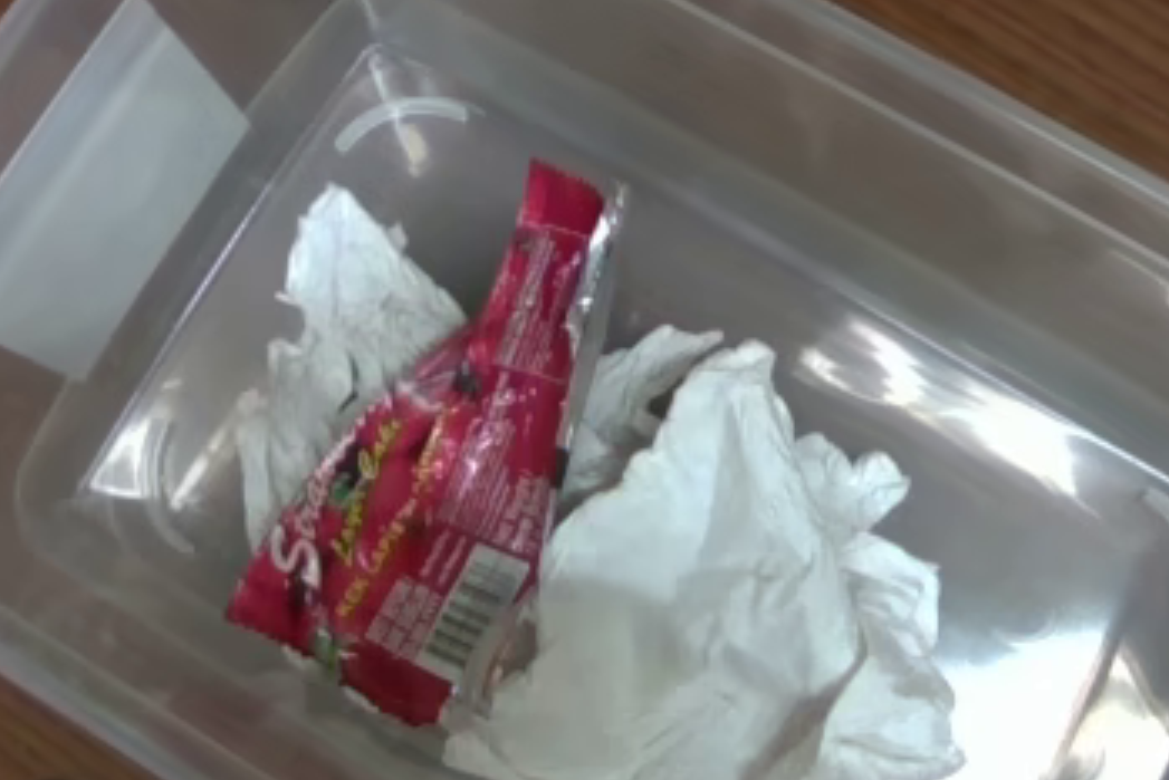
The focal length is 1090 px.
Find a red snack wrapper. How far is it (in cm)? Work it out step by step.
Pixel: (390, 580)
Endpoints: (336, 675), (610, 219)
Size in the image = √((610 − 336)² + (675 − 219)²) = 532 px
Actual size ≈ 12.7 cm
Distance = focal length × actual size ÷ size in the image = 1090 × 12.7 ÷ 532 = 26.0 cm
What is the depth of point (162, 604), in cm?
29.3
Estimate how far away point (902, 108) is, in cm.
21.9
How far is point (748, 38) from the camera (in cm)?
22.2
